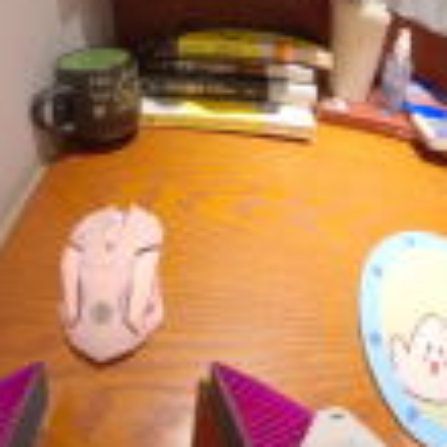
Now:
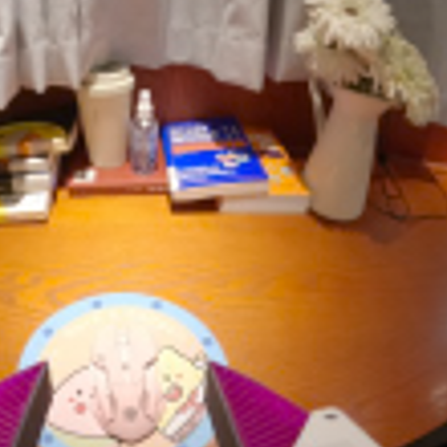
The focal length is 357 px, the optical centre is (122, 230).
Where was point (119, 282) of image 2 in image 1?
[416, 221]
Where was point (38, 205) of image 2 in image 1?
[304, 120]
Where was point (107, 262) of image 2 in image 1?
[395, 198]
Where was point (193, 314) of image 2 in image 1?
out of view
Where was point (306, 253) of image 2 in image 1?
out of view
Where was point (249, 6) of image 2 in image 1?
out of view
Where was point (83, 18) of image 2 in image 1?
out of view
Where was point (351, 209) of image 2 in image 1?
out of view
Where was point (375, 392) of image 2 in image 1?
out of view
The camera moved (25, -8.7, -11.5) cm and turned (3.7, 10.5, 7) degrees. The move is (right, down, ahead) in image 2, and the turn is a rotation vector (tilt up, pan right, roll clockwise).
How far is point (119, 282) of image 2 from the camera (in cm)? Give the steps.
In image 1: (416, 221)
Lens distortion: too large to triangulate
Depth ~ 43.7 cm
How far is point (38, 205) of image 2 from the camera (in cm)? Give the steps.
In image 1: (304, 120)
Lens distortion: too large to triangulate
Depth ~ 51.7 cm
